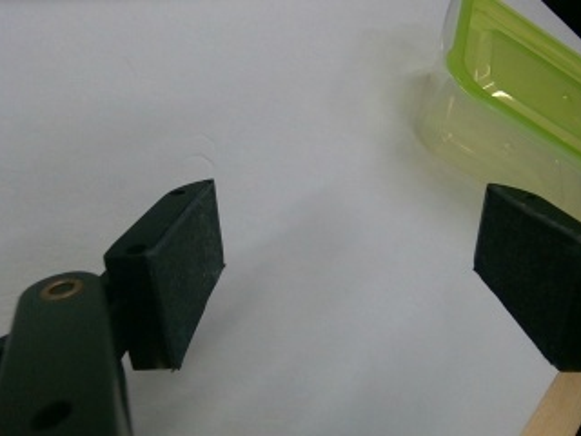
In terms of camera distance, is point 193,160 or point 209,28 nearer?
point 193,160

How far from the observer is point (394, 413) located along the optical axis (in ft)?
0.445

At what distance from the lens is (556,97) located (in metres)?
0.199

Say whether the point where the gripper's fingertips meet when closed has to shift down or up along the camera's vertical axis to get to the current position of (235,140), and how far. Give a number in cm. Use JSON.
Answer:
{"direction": "up", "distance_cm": 2.9}

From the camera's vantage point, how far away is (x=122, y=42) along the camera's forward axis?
17.9cm

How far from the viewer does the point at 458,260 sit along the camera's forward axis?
0.184m

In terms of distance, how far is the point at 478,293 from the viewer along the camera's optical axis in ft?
0.582

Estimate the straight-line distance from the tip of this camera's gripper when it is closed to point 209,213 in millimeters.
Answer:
35

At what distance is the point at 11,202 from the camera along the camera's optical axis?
13.0 cm

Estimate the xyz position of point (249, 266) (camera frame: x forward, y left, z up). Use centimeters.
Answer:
(14.6, 1.5, -1.8)

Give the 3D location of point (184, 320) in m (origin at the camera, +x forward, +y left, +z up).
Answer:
(0.086, 0.022, -0.022)

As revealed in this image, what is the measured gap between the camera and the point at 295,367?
13.2 centimetres

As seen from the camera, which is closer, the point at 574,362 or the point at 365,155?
the point at 574,362

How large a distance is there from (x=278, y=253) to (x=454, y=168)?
12.6 cm

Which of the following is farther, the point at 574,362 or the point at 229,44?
the point at 229,44

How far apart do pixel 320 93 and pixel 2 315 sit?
0.163 metres

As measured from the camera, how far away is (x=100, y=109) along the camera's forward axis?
158 mm

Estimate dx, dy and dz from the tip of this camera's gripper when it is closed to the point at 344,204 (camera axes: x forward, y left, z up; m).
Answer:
(0.070, -0.011, 0.002)

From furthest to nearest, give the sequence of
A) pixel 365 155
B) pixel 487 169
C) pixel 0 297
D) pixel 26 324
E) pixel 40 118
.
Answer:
pixel 487 169 > pixel 365 155 > pixel 40 118 > pixel 0 297 > pixel 26 324

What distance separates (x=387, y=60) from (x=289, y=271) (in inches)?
6.61

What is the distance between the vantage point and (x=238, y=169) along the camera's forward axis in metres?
0.166

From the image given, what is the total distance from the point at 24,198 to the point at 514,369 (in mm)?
197

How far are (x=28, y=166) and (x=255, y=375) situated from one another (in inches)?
4.00

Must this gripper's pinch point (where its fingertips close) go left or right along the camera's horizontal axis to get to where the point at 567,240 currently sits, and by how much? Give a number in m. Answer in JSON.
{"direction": "right", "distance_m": 0.041}

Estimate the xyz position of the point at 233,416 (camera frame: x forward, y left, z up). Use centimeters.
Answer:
(11.9, 1.7, -5.9)

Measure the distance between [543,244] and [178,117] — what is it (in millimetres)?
143

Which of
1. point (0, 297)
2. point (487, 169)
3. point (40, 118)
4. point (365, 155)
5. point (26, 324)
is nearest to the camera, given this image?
point (26, 324)
